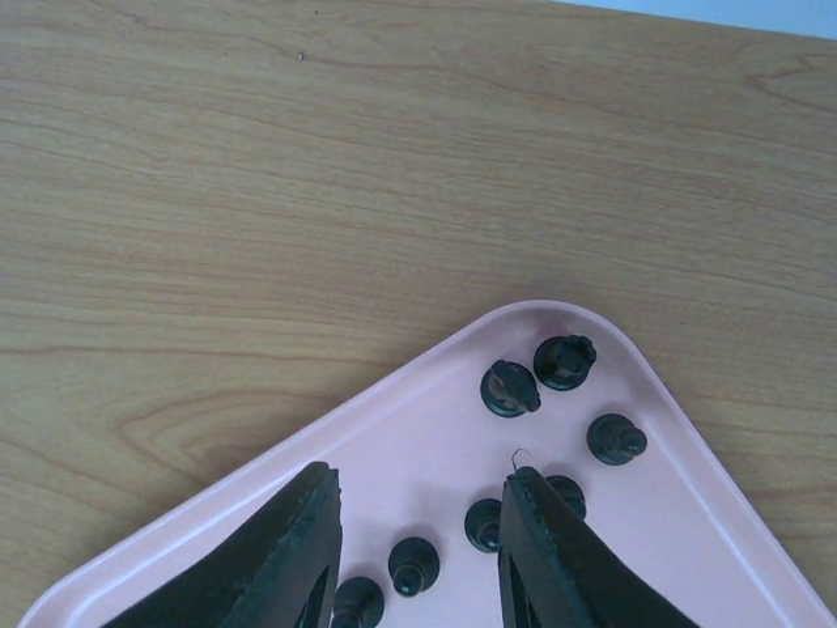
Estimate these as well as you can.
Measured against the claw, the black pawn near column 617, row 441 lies right.
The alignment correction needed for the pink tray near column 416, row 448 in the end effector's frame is 3 mm left and 39 mm down.
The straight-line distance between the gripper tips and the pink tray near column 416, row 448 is 70 mm.
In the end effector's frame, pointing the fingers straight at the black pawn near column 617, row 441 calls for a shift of 55 mm right and 24 mm down.
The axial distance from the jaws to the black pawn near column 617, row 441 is 45 mm.
